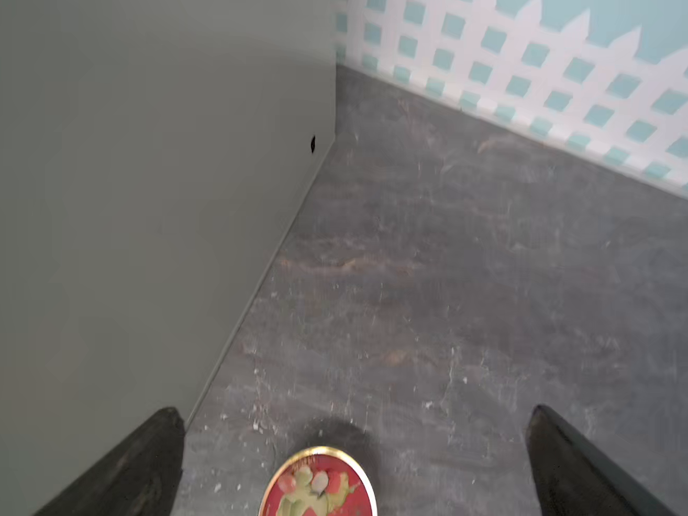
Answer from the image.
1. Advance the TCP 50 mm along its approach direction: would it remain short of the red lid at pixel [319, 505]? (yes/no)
yes
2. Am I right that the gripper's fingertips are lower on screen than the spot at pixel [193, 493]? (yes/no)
no
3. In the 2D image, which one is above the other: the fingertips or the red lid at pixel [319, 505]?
the fingertips
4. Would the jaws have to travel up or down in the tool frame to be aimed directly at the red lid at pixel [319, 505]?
down
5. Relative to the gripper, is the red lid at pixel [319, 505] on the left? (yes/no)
yes
